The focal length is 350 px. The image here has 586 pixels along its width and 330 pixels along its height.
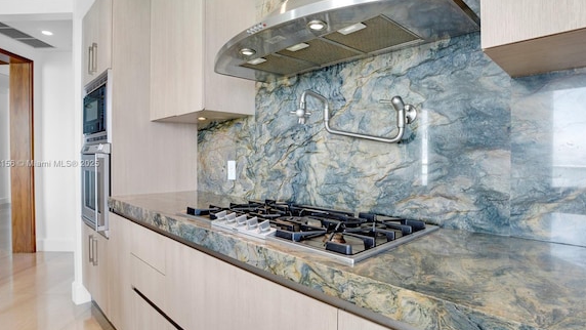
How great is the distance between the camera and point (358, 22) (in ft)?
3.64

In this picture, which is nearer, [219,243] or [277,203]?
[219,243]

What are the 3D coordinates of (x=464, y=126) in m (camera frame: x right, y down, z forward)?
(0.58, -0.13, 1.19)

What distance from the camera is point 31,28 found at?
3.48m

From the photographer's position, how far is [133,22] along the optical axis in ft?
7.23

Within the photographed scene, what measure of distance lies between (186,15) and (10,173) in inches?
141

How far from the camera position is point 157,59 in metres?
2.20

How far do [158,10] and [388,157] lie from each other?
171 centimetres

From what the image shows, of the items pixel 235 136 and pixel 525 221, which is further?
pixel 235 136

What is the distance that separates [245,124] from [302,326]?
145 cm

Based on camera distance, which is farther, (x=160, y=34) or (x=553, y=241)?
(x=160, y=34)

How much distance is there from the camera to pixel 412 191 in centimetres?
133

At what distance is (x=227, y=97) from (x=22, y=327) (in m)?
2.05

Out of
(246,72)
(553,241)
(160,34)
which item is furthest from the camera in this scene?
(160,34)

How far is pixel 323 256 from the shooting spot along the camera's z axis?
865 millimetres

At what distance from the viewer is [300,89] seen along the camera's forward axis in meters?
1.79

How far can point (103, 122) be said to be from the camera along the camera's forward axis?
2178 mm

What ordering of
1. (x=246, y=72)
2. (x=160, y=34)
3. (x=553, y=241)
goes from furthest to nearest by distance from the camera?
(x=160, y=34) > (x=246, y=72) > (x=553, y=241)

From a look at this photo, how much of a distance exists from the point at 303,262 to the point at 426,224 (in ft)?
2.02

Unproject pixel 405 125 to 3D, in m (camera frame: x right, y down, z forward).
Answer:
(0.43, -0.15, 1.33)

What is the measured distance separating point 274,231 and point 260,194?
95 cm

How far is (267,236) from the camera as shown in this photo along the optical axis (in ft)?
3.43

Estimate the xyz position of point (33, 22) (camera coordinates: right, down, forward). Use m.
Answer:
(-2.44, -1.35, 3.34)
